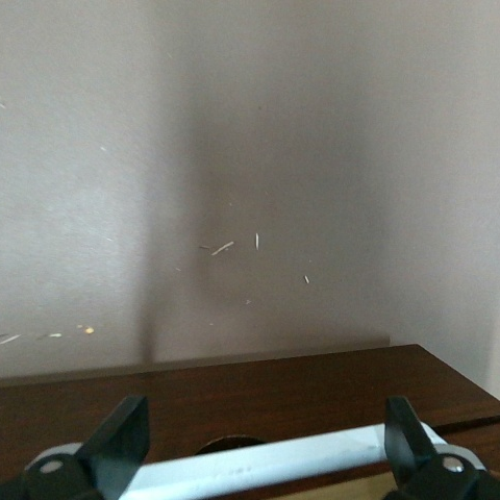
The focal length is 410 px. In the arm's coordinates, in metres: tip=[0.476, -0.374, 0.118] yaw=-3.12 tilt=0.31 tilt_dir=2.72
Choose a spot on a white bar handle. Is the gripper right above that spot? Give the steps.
White bar handle: pixel (259, 465)
Where the gripper would land: (227, 306)
Offset right in the image ≈ -0.008 m (measured in the arm's xy plane; from this camera angle, the point appears right of the landing spot)
Offset up in the image ≈ -0.007 m
Image right, in the arm's axes = (cos(yaw), sin(yaw)) = (cos(-3.12), sin(-3.12)) = (-1.000, -0.022)
Image up, in the arm's axes = (-sin(yaw), cos(yaw)) = (0.022, -1.000)
Move = offset right × image right + offset up × image up = -0.008 × (-1.000, -0.022) + (-0.007) × (0.022, -1.000) = (0.008, 0.007) m
Goal = tip + move = (0.476, -0.374) + (0.008, 0.007) = (0.484, -0.367) m
Distance to move = √(0.008² + 0.007²) = 0.011 m
Lined up (within 0.02 m)? 0.011 < 0.02, so yes
